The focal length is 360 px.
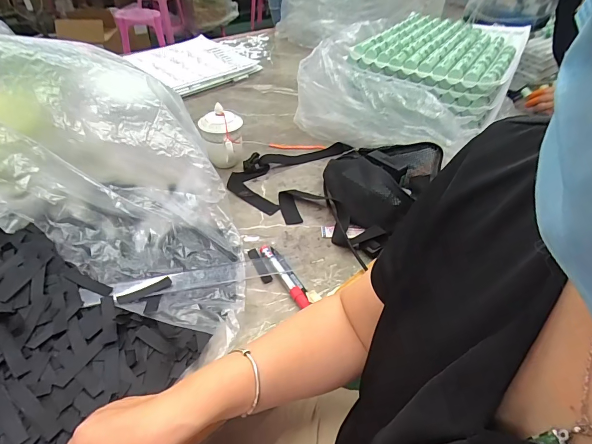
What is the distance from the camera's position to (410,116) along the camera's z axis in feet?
2.217

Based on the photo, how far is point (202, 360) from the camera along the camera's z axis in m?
0.435

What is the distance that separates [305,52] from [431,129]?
3.388ft

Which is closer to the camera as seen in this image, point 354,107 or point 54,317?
point 54,317

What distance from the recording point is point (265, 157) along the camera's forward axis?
2.550ft

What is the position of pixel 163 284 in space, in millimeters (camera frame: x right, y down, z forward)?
(-184, 87, 505)

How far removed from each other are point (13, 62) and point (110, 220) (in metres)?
0.276

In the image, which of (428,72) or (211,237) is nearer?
(211,237)

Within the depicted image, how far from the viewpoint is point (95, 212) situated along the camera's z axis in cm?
54.8

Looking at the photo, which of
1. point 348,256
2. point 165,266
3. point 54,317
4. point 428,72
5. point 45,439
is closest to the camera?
point 45,439

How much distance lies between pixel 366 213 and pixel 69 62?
0.545m

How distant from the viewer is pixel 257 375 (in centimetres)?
34.7

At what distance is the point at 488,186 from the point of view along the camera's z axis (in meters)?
0.241

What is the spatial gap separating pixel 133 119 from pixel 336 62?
0.442m

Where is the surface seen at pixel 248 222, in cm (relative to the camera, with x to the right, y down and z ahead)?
(-8.4, 0.0, 64.5)

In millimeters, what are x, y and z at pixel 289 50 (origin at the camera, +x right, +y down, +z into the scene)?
(-26, -717, 1516)

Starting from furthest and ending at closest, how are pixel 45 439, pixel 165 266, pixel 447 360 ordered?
pixel 165 266 → pixel 45 439 → pixel 447 360

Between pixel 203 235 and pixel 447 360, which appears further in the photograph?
pixel 203 235

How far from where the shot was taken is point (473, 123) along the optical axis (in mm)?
715

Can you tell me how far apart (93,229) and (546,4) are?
1226mm

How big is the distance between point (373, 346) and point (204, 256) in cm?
29.7

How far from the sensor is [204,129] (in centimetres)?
71.6

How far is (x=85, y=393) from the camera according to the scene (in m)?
0.393
